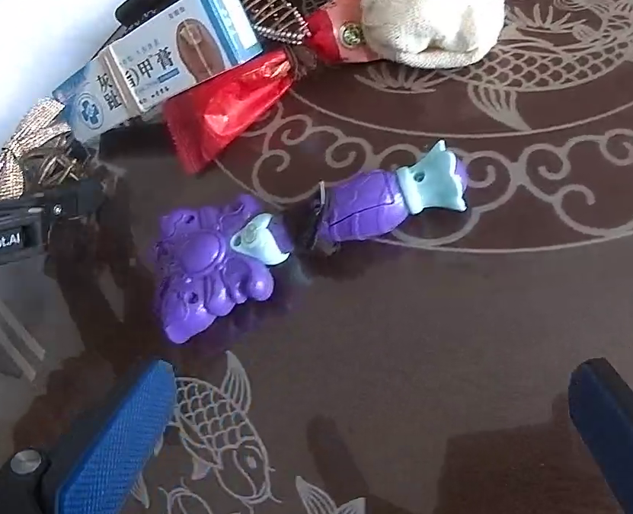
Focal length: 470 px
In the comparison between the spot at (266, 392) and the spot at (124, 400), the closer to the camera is the spot at (124, 400).
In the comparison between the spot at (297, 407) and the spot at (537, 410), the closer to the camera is the spot at (537, 410).
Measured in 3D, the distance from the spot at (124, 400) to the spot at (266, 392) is 3 inches.
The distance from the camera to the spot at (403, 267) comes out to 6 inches.
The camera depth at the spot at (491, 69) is 7 inches.
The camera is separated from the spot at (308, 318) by 7 inches.
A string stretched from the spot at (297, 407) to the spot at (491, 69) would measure 6 inches.
